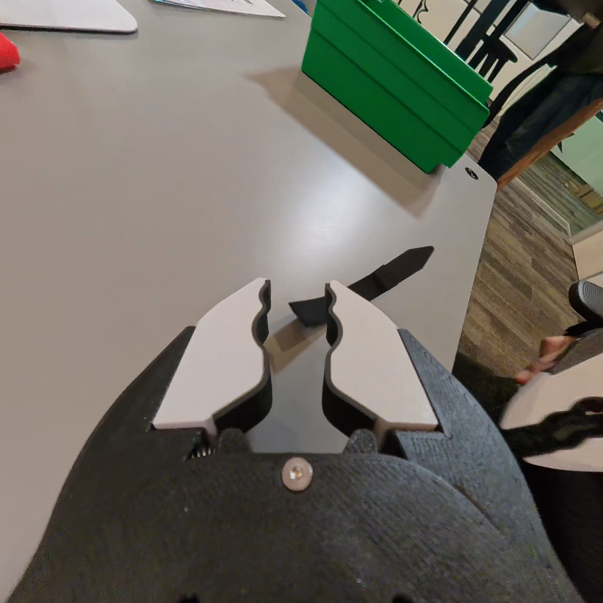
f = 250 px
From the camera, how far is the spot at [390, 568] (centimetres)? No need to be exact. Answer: Around 4cm
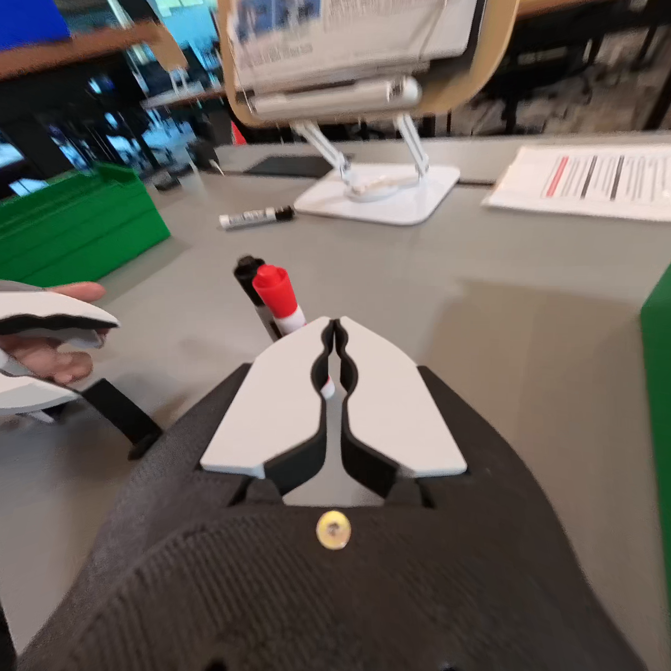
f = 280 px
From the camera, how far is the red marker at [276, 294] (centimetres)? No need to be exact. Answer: Around 14cm
